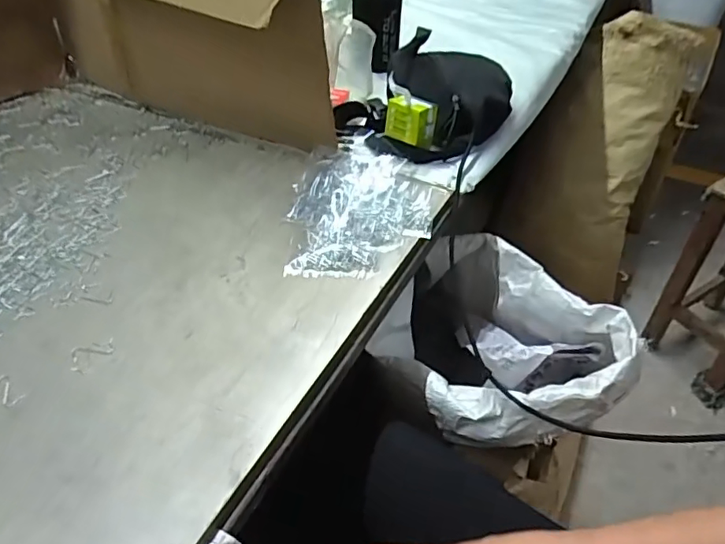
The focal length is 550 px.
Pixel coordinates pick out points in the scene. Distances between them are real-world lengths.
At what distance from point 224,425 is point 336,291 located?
174 millimetres

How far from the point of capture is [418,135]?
699 millimetres

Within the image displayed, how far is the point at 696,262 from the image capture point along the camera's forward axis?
1.27 m

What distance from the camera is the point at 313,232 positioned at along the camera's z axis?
60.1 centimetres

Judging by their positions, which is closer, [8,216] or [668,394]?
[8,216]

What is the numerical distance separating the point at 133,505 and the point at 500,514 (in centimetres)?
33.5

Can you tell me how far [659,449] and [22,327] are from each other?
1.27m

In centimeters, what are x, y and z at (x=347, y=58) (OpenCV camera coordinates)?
(-2.2, -32.9, 84.6)

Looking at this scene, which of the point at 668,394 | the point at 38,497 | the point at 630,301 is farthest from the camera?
the point at 630,301

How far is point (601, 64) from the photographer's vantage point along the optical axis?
1.45 m

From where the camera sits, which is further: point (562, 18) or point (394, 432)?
point (562, 18)

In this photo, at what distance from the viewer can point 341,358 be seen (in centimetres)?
48.7

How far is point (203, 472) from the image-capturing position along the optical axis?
0.40m

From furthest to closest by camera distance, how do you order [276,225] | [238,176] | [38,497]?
[238,176], [276,225], [38,497]

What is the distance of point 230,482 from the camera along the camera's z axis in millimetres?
399

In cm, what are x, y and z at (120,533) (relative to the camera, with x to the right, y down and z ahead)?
(-16.4, 17.7, 37.2)

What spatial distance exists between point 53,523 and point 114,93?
0.71m

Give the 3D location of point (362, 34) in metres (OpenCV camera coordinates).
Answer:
(-0.001, -0.351, 0.810)

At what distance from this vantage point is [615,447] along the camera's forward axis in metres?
1.25

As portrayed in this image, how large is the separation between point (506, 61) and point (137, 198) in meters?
0.75

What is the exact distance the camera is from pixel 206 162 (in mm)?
735

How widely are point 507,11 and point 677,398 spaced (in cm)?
107.0

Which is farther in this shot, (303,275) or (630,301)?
(630,301)
